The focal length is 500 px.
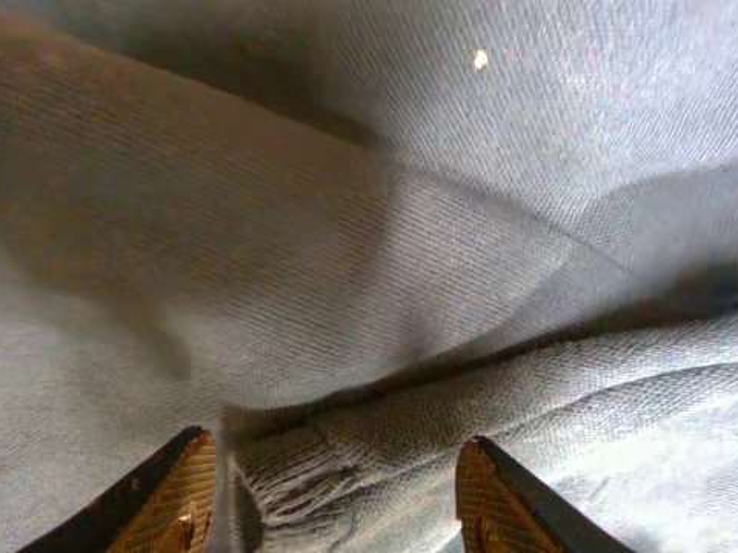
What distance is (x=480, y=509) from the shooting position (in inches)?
3.24

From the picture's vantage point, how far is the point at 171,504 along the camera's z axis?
0.232 ft

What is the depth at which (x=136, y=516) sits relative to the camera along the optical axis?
59 mm

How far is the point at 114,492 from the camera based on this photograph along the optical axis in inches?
2.53

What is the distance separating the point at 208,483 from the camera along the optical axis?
0.299ft

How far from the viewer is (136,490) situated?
6.5 cm

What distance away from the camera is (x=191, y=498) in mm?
81

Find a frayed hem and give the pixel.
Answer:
[292, 486]
